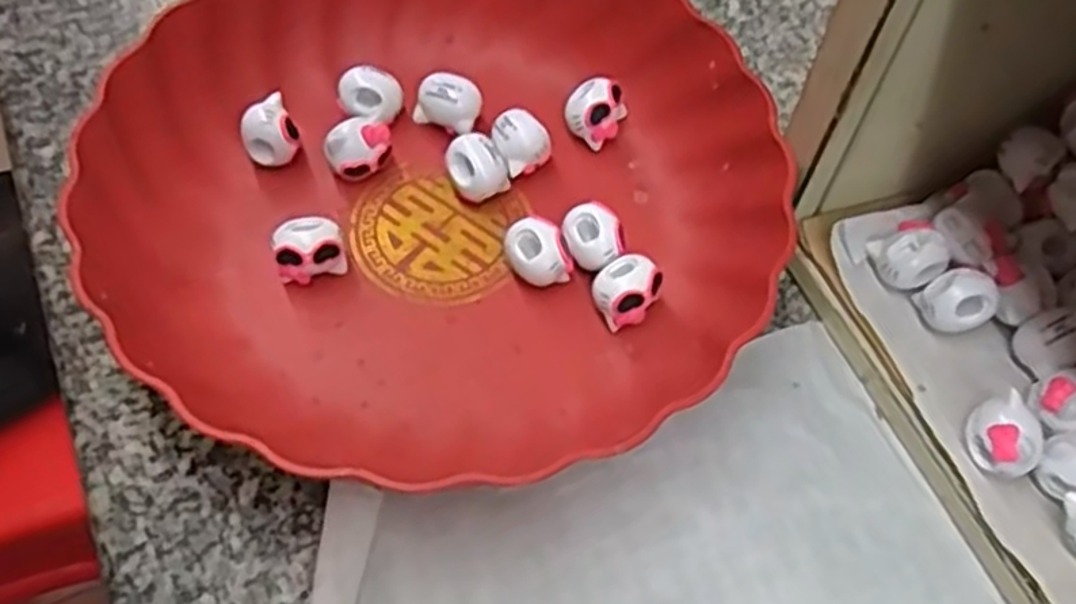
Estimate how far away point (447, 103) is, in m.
0.38
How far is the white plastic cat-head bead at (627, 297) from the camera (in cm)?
34.6
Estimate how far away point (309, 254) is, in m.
0.34
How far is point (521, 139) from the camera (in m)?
0.37
